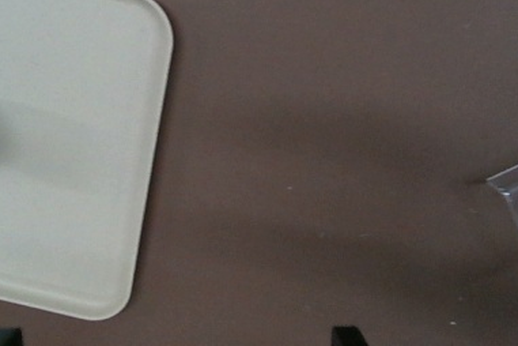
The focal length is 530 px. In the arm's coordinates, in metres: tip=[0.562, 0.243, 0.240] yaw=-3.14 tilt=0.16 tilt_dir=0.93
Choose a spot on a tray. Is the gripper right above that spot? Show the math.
Tray: pixel (58, 232)
Where the gripper would land: (233, 137)
Gap right in the picture ≈ -0.143 m
Gap up in the picture ≈ -0.079 m
Picture right, in the arm's axes = (cos(yaw), sin(yaw)) = (cos(-3.14), sin(-3.14)) = (-1.000, -0.002)
Picture up, in the arm's axes = (-sin(yaw), cos(yaw)) = (0.002, -1.000)
Move = gap right × picture right + gap up × picture up = -0.143 × (-1.000, -0.002) + (-0.079) × (0.002, -1.000) = (0.143, 0.079) m
Goal = tip + move = (0.562, 0.243) + (0.143, 0.079) = (0.705, 0.322) m
Distance to move = √(0.143² + 0.079²) = 0.163 m
Lined up (within 0.02 m)? 0.163 ≥ 0.02, so no
